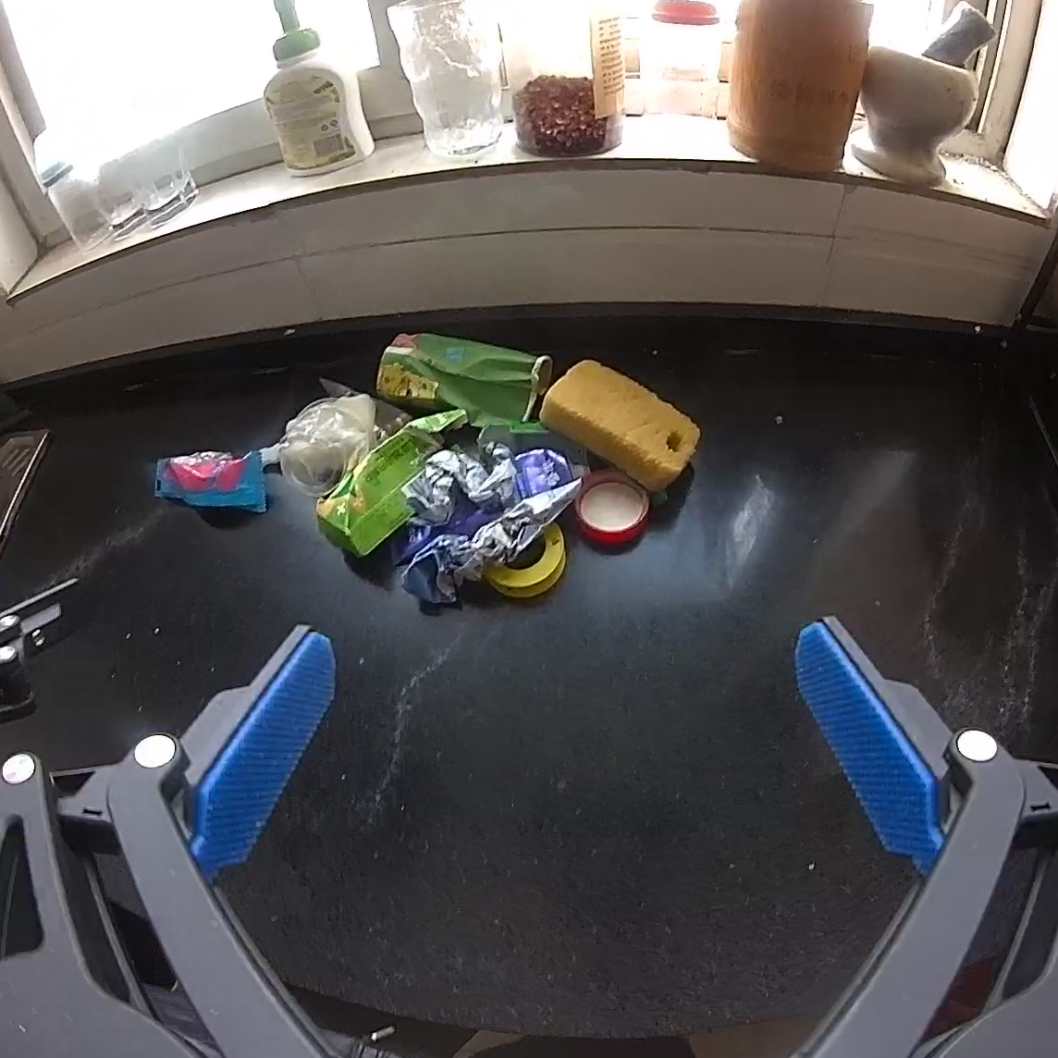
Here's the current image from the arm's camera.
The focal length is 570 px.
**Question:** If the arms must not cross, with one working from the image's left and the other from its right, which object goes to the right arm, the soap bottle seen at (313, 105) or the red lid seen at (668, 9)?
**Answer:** The red lid.

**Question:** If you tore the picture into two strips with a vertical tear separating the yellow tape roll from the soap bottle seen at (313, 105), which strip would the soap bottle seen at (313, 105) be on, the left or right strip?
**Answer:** Left.

